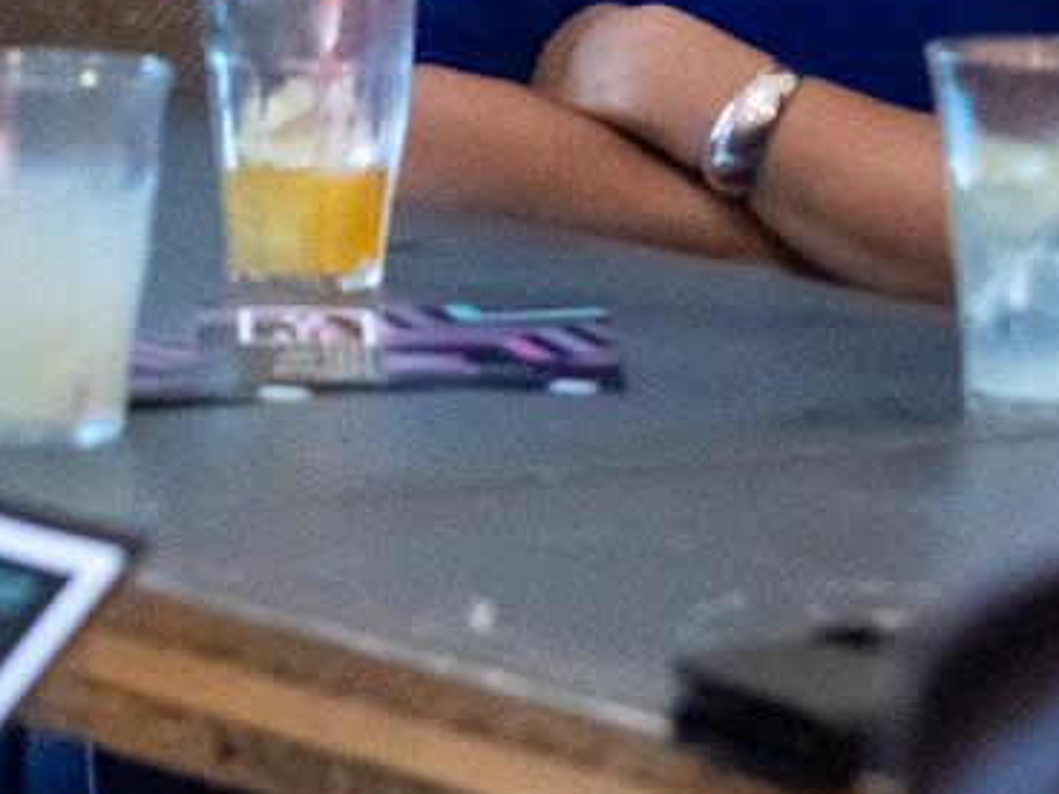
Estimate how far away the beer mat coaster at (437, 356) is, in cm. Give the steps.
Endpoints: (200, 348), (618, 348)
Actual size ≈ 14.3 cm
Apparent size = 618 - 200 = 418 px
Focal length ≈ 8350 px
Depth = focal length × actual size / apparent size = 8350 × 14.3 / 418 = 285.7 cm
